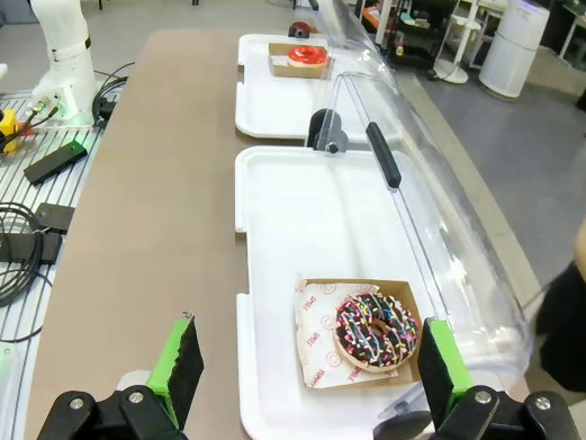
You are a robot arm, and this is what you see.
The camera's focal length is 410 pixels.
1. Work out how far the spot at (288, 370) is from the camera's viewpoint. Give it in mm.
Looks like 420 millimetres.
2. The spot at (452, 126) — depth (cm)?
Its depth is about 263.2 centimetres.
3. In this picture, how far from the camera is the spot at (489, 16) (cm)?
About 307.2 centimetres.
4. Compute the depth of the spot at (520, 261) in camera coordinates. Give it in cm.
Around 179.4 centimetres.
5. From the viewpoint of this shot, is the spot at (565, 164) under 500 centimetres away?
Yep.
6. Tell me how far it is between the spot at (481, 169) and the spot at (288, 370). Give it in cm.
approx 229.6 centimetres
